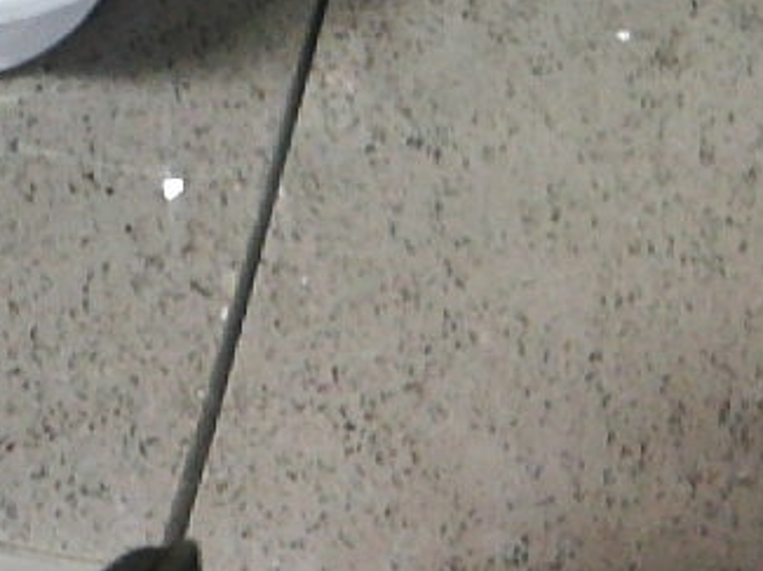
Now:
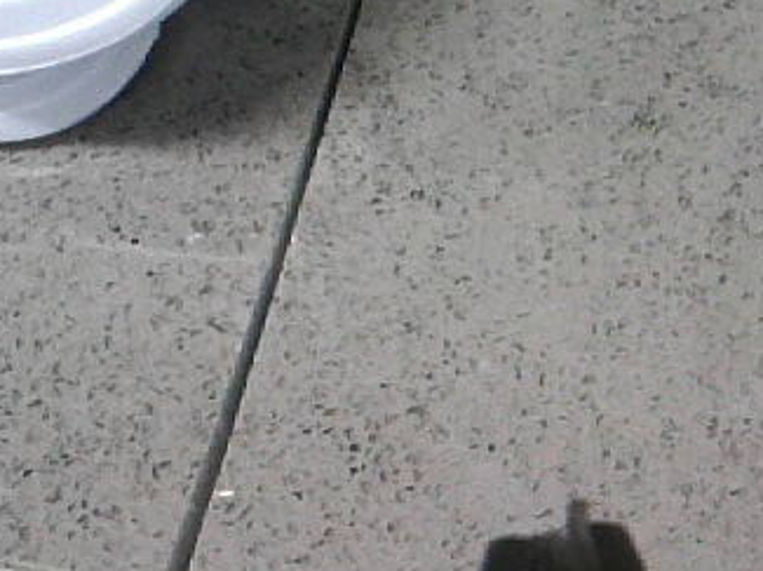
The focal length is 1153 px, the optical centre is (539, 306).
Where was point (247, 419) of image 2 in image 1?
[237, 393]
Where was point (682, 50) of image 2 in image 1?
out of view
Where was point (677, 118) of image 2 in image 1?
[702, 56]
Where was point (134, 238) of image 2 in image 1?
[109, 187]
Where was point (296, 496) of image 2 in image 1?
[290, 478]
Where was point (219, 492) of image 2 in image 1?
[210, 471]
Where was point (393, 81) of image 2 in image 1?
[388, 4]
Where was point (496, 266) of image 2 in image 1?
[500, 227]
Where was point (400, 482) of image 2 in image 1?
[397, 465]
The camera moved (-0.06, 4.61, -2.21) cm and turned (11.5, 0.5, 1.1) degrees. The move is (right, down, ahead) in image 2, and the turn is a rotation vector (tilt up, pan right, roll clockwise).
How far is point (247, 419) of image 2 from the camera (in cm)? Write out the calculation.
Same point in image 1: (237, 393)
Lens distortion: small
Corrected for the turn = (237, 393) rotated by (-11.5, -0.5, -1.1) degrees = (219, 639)
Disparity in y = 639 − 419 = 220 px
Pixels from centre = 639 − 306 = 333 px
Depth = (focal length × move down − pixels from centre × move ahead) ÷ disparity = (1153 × 4.61 − 333 × (-2.21)) ÷ 220 = (5315.33 − (-735.93)) ÷ 220 = 6051.26 ÷ 220 = 27.5 cm
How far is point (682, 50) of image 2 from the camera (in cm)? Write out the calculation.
Same point in image 1: out of view, so can't triangulate
Depth ≈ 32.0 cm
